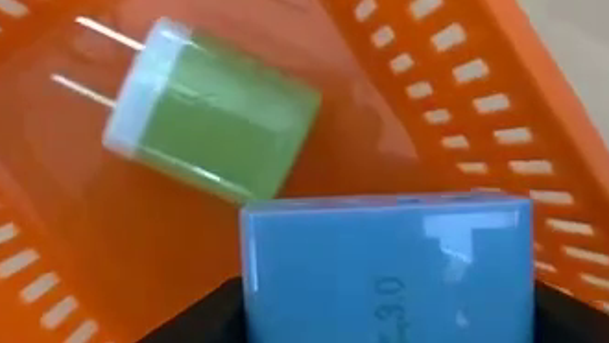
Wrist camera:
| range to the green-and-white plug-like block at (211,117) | 12.6 cm. |
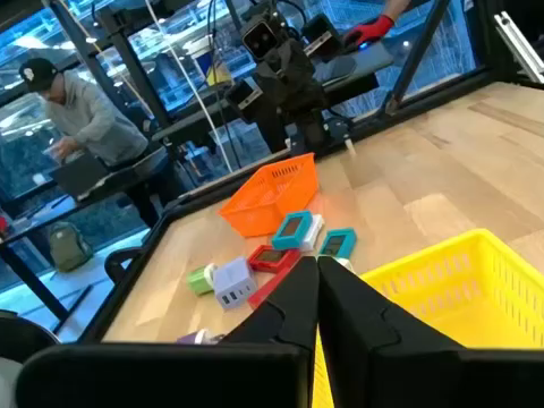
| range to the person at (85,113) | 211.4 cm. |
